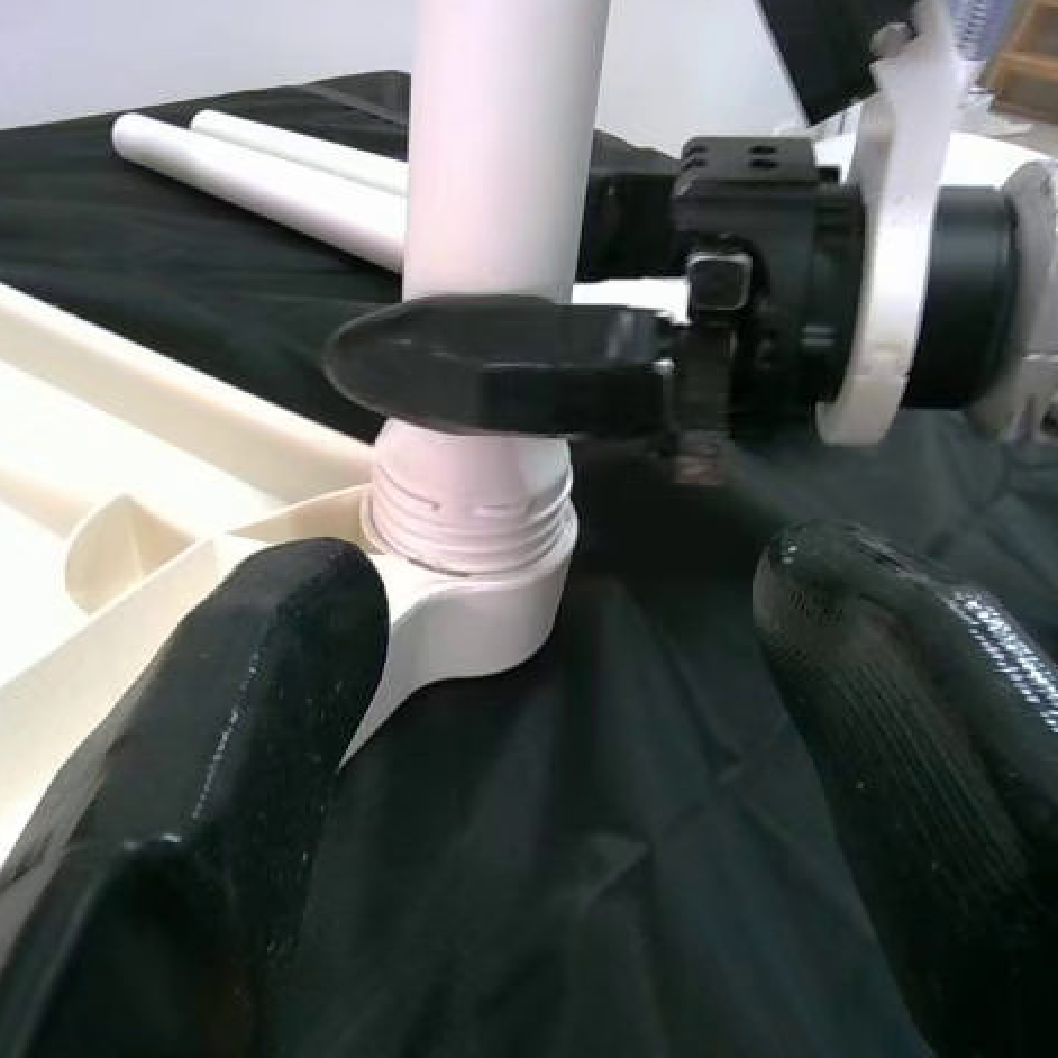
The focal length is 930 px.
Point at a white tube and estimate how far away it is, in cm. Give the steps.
Location: (295, 203)
Opposite edges: (251, 209), (273, 157)
Apparent size = sqrt((273 - 251)**2 + (209 - 157)**2) = 56 px
Real size ~ 2.6 cm
Depth = focal length * real size / apparent size = 930 * 2.6 / 56 = 43.2 cm
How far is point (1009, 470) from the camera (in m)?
0.319
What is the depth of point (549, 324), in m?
0.160
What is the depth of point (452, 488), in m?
0.192
